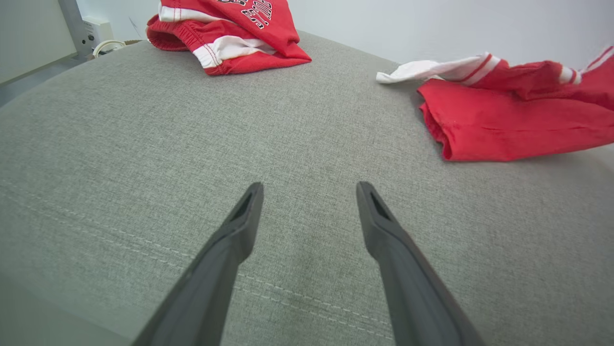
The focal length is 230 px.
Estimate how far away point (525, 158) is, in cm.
24.6
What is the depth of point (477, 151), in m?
0.214
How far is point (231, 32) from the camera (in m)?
0.235
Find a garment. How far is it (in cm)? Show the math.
Position in the image: (237, 32)
Opposite edges: (148, 37), (298, 37)
Span in the image = 298 − 148 = 150 px
Physical span ≈ 17.0 cm
Distance = focal length × physical span / span in the image = 230 × 17.0 / 150 = 26.1 cm
